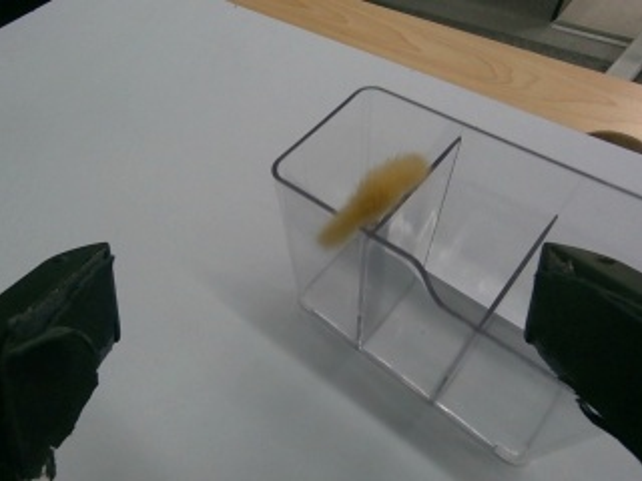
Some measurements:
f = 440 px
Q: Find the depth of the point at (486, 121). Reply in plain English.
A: 0.310 meters from the camera.
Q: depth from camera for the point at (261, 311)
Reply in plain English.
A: It's 0.235 meters away.
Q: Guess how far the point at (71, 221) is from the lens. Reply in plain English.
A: Its depth is about 0.277 meters.
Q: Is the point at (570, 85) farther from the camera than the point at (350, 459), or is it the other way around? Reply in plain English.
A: The point at (570, 85) lies farther out.
